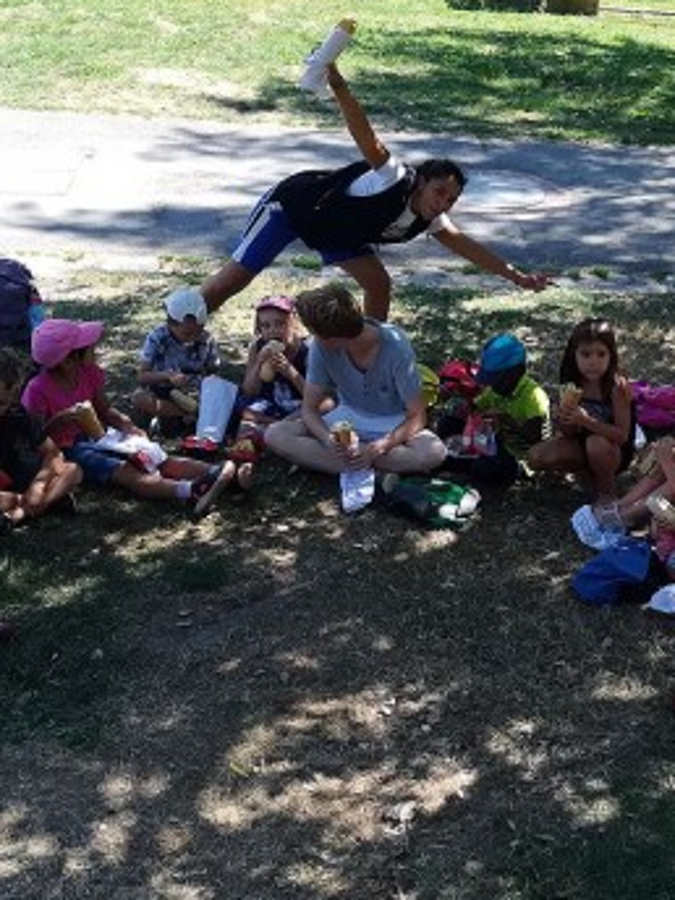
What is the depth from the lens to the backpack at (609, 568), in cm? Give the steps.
Edge pixels: (574, 573), (656, 573)
True span parallel to the image plane ≈ 35.5 cm
Span in pixels = 656 - 574 = 82 px
Focal length ≈ 1410 px
Distance from the camera = focal length × true span / span in pixels = 1410 × 35.5 / 82 = 610.4 cm
